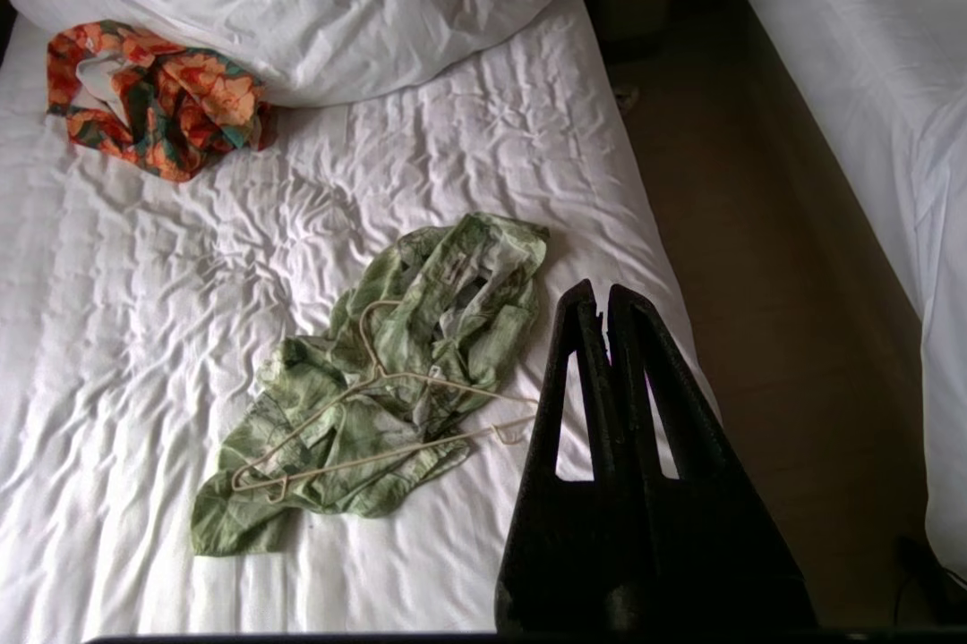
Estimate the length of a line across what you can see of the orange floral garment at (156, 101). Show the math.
Physical size ≈ 21.9 cm
Edge pixels: (137, 165), (174, 44)
Size in the image = √((174 − 137)² + (165 − 44)²) = 127 px
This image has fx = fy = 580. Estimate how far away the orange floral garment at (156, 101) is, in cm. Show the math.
Distance = focal length × physical size ÷ size in the image = 580 × 21.9 ÷ 127 = 100.0 cm
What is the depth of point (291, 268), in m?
0.92
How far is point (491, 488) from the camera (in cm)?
74.9
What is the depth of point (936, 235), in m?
1.00
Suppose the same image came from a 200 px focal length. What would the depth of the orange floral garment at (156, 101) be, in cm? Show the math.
Distance = focal length × physical size ÷ size in the image = 200 × 21.9 ÷ 127 = 34.5 cm
